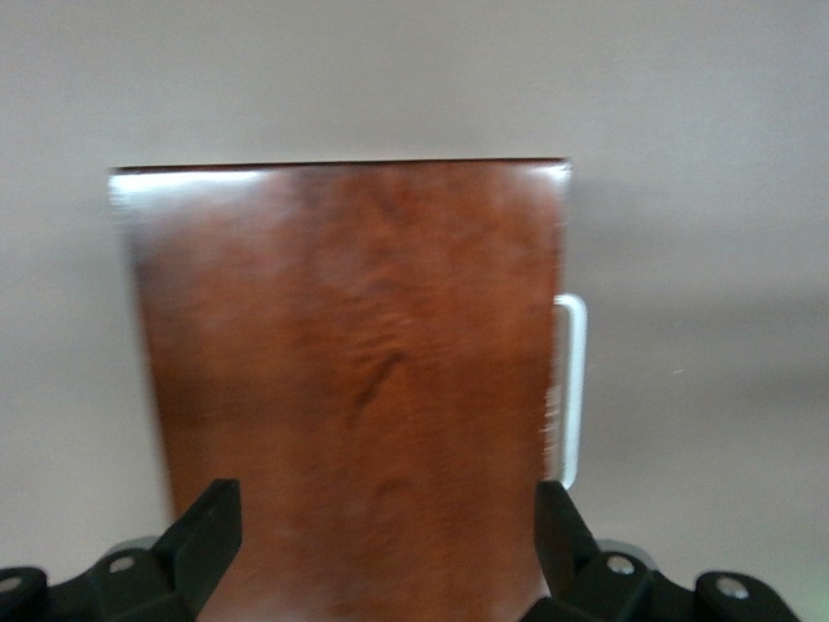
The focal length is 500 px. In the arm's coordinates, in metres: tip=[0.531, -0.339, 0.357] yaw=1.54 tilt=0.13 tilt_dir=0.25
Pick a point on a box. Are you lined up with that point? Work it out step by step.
Box: at (351, 375)
Going straight down, the gripper lands at: (393, 365)
Offset right in the picture ≈ -0.027 m
Offset up in the picture ≈ -0.007 m
Picture right, in the arm's axes = (cos(yaw), sin(yaw)) = (cos(1.54), sin(1.54)) = (0.031, 1.000)
Picture up, in the arm's axes = (-sin(yaw), cos(yaw)) = (-1.000, 0.031)
Move = offset right · picture right + offset up · picture up = -0.027 · (0.031, 1.000) + (-0.007) · (-1.000, 0.031) = (0.006, -0.027) m
New position = tip + move = (0.531, -0.339) + (0.006, -0.027) = (0.537, -0.366) m
Length of the move = √(0.006² + (-0.027)²) = 0.028 m
Lined up (within 0.02 m)? 0.028 ≥ 0.02, so no
